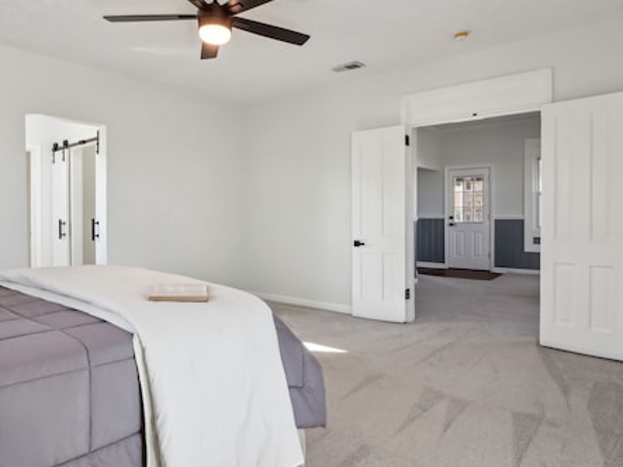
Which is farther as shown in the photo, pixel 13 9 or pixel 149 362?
pixel 13 9

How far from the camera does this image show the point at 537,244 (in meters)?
7.95

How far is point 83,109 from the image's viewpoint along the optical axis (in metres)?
4.29

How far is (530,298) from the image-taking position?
5857 millimetres

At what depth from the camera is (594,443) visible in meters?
2.25

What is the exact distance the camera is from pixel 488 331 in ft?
14.2

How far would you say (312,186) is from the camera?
5.36m

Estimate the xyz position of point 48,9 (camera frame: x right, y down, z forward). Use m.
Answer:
(-1.92, -1.64, 3.09)

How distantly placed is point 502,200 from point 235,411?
7929 mm

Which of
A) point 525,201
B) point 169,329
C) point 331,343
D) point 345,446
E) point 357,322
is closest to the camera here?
point 169,329

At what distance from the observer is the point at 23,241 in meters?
3.90

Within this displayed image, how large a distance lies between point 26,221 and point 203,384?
3.31 meters

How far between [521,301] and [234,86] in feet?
14.5

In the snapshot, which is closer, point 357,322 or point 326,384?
point 326,384

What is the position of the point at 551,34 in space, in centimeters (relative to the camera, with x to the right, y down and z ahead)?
(201, -167, 372)

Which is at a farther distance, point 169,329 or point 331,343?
point 331,343

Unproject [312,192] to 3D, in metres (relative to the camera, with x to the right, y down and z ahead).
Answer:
(0.01, -0.51, 5.37)

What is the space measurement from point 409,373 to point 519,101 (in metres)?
2.54

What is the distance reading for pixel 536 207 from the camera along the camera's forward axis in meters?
7.98

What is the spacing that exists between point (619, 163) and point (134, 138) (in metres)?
4.48

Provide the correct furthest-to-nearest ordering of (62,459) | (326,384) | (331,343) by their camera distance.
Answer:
1. (331,343)
2. (326,384)
3. (62,459)

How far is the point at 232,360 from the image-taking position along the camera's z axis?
160 centimetres

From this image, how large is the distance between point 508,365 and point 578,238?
1163mm
